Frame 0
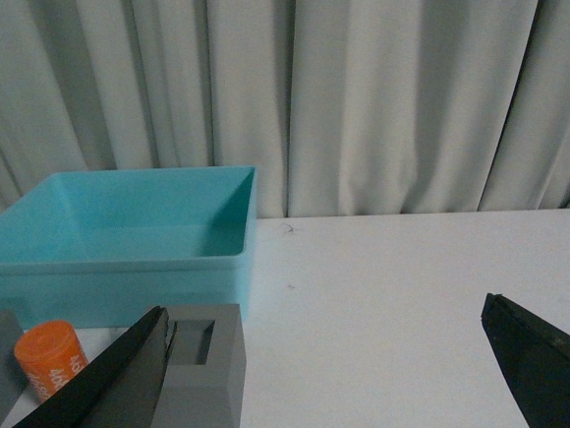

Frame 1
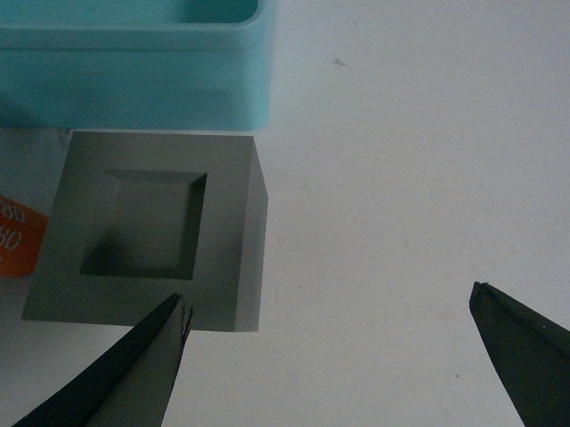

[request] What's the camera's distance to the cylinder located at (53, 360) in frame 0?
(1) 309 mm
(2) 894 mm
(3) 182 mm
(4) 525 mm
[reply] 1
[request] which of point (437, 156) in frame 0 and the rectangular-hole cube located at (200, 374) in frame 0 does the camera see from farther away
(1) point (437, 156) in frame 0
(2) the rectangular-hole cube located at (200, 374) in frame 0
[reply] 1
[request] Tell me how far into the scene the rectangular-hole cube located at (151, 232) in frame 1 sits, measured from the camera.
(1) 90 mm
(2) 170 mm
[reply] 2
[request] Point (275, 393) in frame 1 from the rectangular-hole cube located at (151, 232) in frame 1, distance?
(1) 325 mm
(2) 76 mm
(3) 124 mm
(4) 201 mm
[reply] 3
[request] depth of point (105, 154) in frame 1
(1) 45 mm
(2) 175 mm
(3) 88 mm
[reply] 2
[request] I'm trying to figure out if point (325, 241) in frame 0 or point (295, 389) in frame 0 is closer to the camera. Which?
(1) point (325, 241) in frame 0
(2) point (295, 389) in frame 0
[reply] 2
